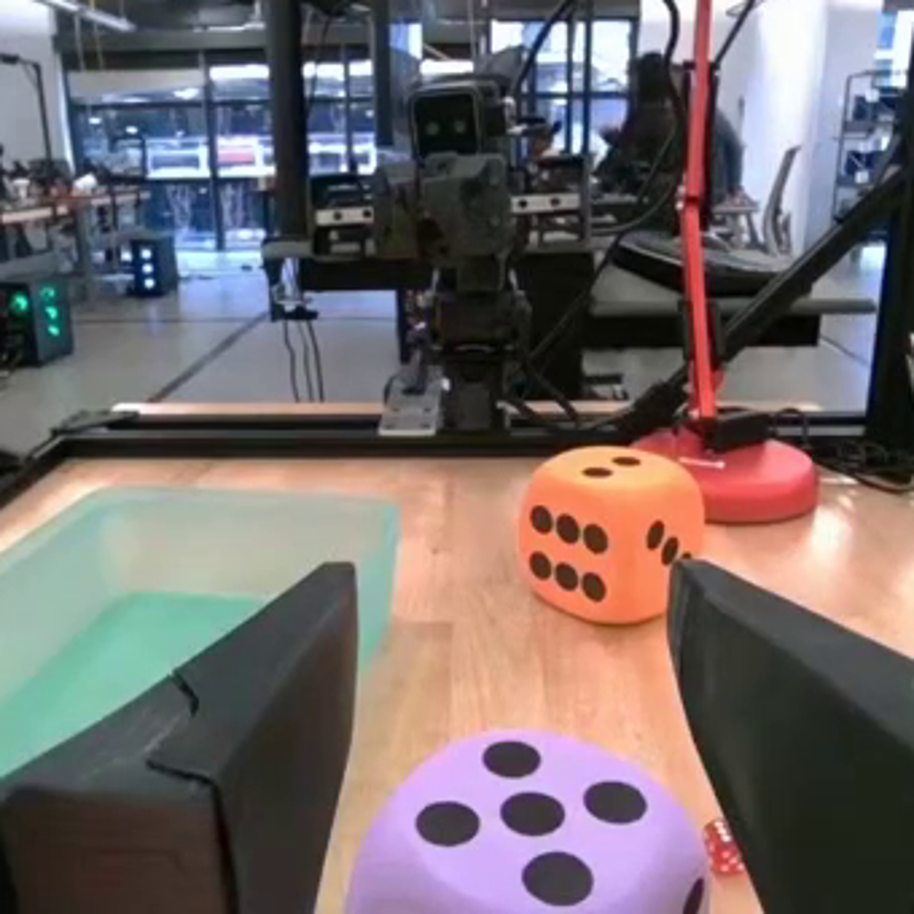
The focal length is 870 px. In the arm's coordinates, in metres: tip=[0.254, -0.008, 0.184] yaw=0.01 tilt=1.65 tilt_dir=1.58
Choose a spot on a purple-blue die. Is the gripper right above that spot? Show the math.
Purple-blue die: at (536, 821)
Going straight down, the gripper lands: below the image
Error right in the image ~ 0.015 m
Error up in the image ~ 0.094 m
Image right, in the arm's axes = (cos(yaw), sin(yaw)) = (cos(0.01), sin(0.01)) = (1.000, 0.010)
Image up, in the arm's axes = (-sin(yaw), cos(yaw)) = (-0.010, 1.000)
Move = error right * image right + error up * image up = 0.015 * (1.000, 0.010) + 0.094 * (-0.010, 1.000) = (0.014, 0.094) m
Target = tip + move = (0.254, -0.008) + (0.014, 0.094) = (0.268, 0.086) m
Length of the move = sqrt(0.014**2 + 0.094**2) = 0.095 m
Lined up (within 0.02 m)? 0.095 >= 0.02, so no
